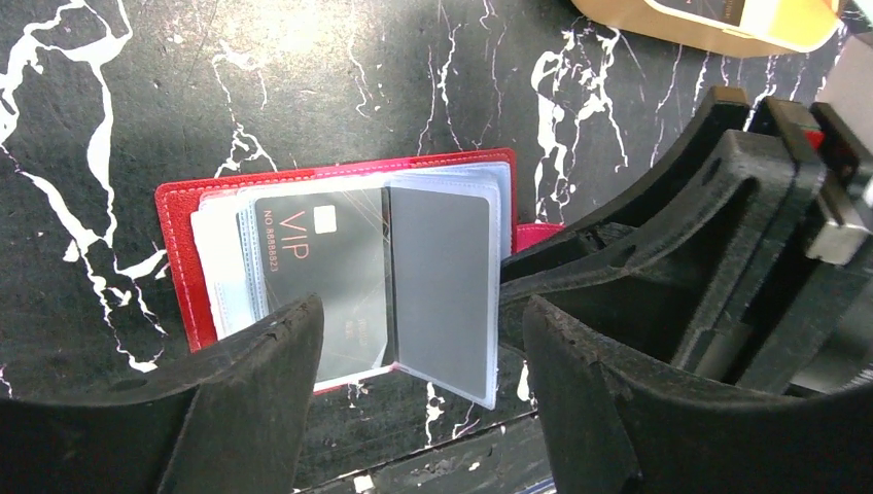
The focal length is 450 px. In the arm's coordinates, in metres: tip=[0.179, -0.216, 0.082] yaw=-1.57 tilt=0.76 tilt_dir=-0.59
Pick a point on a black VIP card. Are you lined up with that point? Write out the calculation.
Black VIP card: at (322, 231)
Spot straight below the gripper: (366, 264)
Error right in the image ≈ -0.019 m
Error up in the image ≈ 0.017 m
Image right, in the arm's axes = (cos(yaw), sin(yaw)) = (cos(-1.57), sin(-1.57)) = (0.001, -1.000)
Image up, in the arm's axes = (-sin(yaw), cos(yaw)) = (1.000, 0.001)
Move = error right × image right + error up × image up = -0.019 × (0.001, -1.000) + 0.017 × (1.000, 0.001) = (0.017, 0.019) m
Goal = tip + move = (0.179, -0.216) + (0.017, 0.019) = (0.196, -0.197) m
Length of the move = √(0.017² + 0.019²) = 0.025 m
Lined up (within 0.02 m)? 0.025 ≥ 0.02, so no
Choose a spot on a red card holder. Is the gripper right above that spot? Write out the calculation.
Red card holder: at (177, 196)
Spot straight below the gripper: (366, 264)
Error right in the image ≈ -0.069 m
Error up in the image ≈ 0.033 m
Image right, in the arm's axes = (cos(yaw), sin(yaw)) = (cos(-1.57), sin(-1.57)) = (0.001, -1.000)
Image up, in the arm's axes = (-sin(yaw), cos(yaw)) = (1.000, 0.001)
Move = error right × image right + error up × image up = -0.069 × (0.001, -1.000) + 0.033 × (1.000, 0.001) = (0.033, 0.069) m
Goal = tip + move = (0.179, -0.216) + (0.033, 0.069) = (0.212, -0.147) m
Length of the move = √(0.033² + 0.069²) = 0.076 m
Lined up (within 0.02 m)? 0.076 ≥ 0.02, so no
